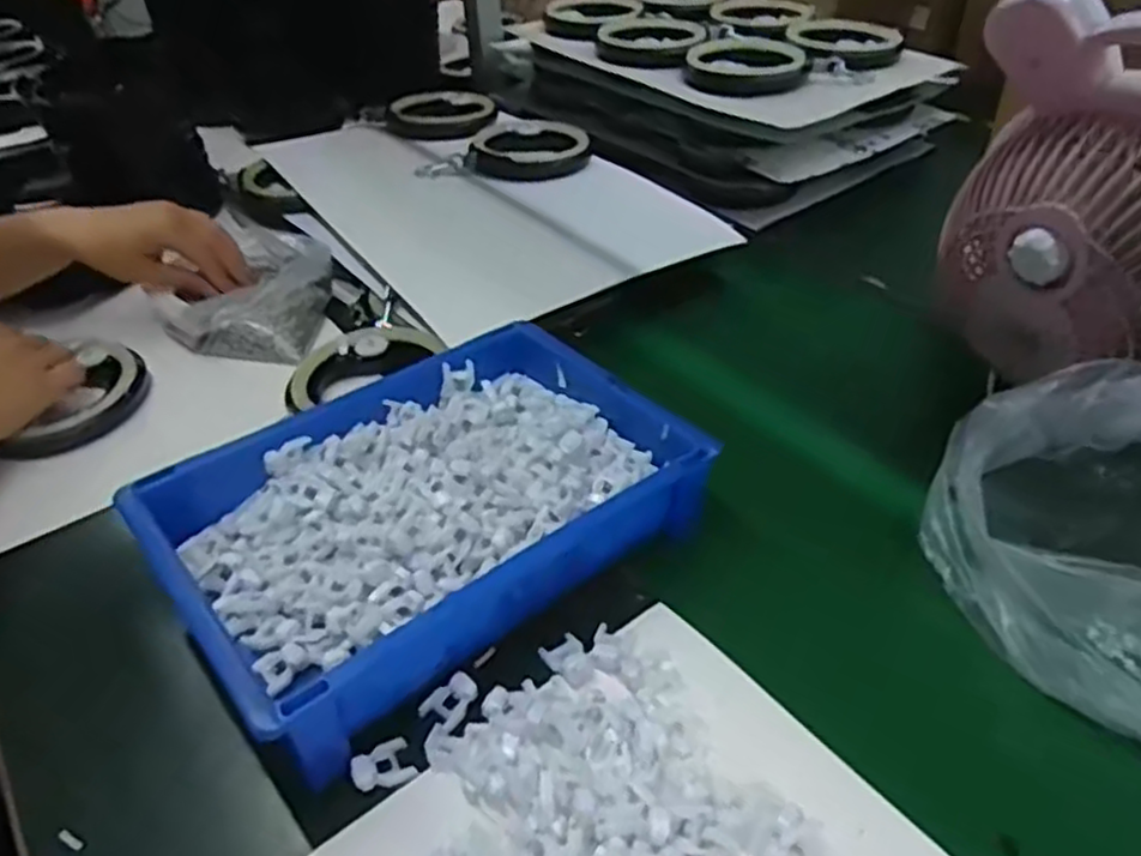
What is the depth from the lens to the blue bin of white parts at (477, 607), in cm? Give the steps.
Edges: (242, 723), (716, 439)
Physical size parallel to the image plane ~ 33.9 cm
Apparent size = sqrt((716 - 242)**2 + (723 - 439)**2) = 553 px
Focal length ~ 830 px
Distance from the camera = focal length * physical size / apparent size = 830 * 33.9 / 553 = 50.9 cm
